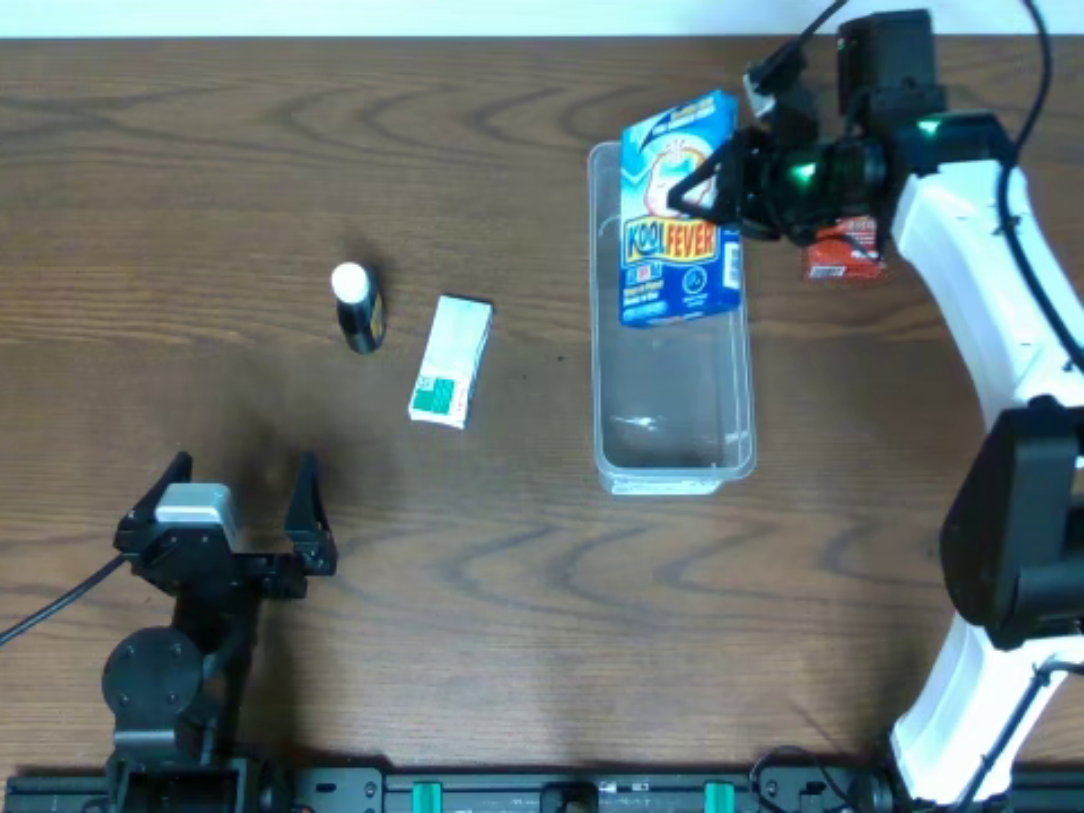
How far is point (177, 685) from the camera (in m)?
0.591
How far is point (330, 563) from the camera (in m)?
0.736
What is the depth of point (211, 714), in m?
0.631
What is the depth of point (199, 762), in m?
0.628
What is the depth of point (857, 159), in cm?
63.6
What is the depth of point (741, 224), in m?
0.761
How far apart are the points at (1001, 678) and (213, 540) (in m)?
0.491
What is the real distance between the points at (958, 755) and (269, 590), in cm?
45.9
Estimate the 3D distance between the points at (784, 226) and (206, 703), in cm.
52.2
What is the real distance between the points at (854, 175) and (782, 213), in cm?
11.0
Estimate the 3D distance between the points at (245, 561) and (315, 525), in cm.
5.3
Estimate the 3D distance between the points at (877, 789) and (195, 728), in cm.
45.3
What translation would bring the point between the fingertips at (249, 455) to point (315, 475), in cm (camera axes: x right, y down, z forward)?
5.0, 1.4, -0.9
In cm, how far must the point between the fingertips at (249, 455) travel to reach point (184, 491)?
5.5
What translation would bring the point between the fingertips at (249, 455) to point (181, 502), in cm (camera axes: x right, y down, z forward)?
-4.9, 3.5, -0.2
